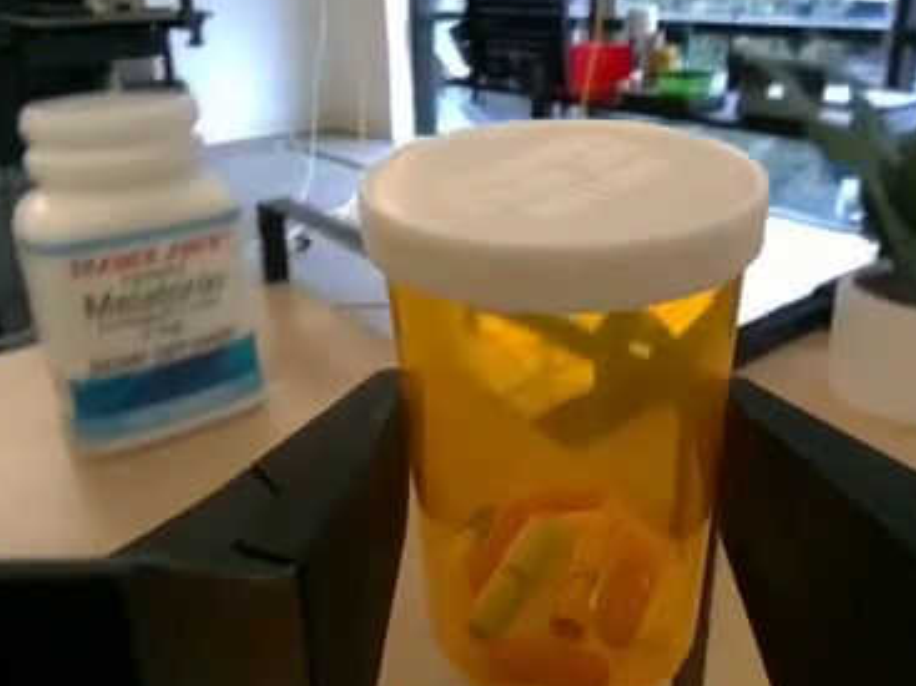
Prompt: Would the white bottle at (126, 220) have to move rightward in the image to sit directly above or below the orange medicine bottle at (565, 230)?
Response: Yes

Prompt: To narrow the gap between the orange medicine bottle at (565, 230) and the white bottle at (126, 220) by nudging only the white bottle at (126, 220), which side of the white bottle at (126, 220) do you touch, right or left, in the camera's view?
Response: Left

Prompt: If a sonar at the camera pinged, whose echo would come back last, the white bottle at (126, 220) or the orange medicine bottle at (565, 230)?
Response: The white bottle

